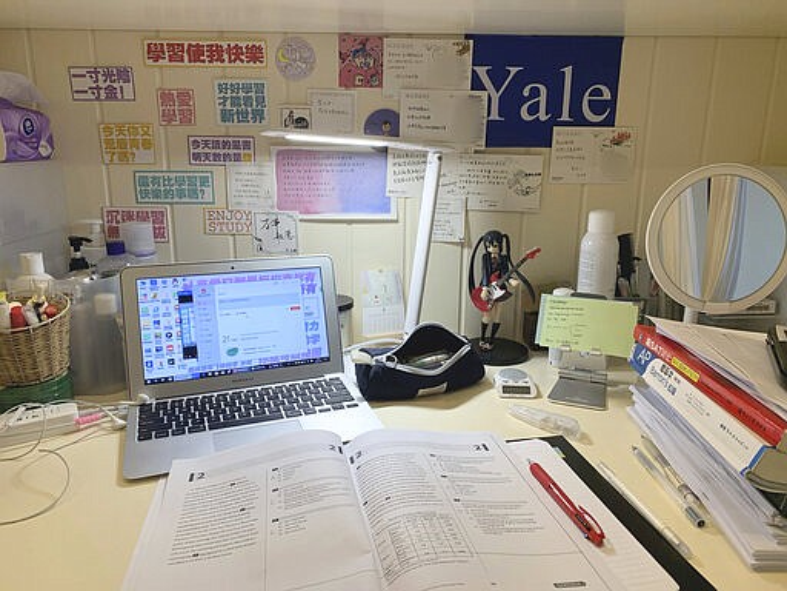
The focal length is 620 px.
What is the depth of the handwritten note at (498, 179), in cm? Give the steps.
Edges: (440, 181), (542, 184)
Physical span ≈ 20.9 cm
Span in the image = √((542 − 440)² + (184 − 181)²) = 102 px
Distance from the camera = focal length × physical span ÷ span in the image = 620 × 20.9 ÷ 102 = 127.0 cm
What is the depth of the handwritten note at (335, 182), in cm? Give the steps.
Edges: (276, 201), (395, 201)
Physical span ≈ 24.3 cm
Span in the image = 395 − 276 = 119 px
Distance from the camera = focal length × physical span ÷ span in the image = 620 × 24.3 ÷ 119 = 126.6 cm
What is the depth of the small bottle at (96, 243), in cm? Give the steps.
Edges: (89, 218), (93, 265)
Physical span ≈ 9.1 cm
Span in the image = √((93 − 89)² + (265 − 218)²) = 47 px
Distance from the camera = focal length × physical span ÷ span in the image = 620 × 9.1 ÷ 47 = 120.0 cm
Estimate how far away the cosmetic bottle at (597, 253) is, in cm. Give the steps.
Edges: (603, 209), (595, 294)
Physical span ≈ 16.5 cm
Span in the image = √((603 − 595)² + (294 − 209)²) = 85 px
Distance from the camera = focal length × physical span ÷ span in the image = 620 × 16.5 ÷ 85 = 120.4 cm
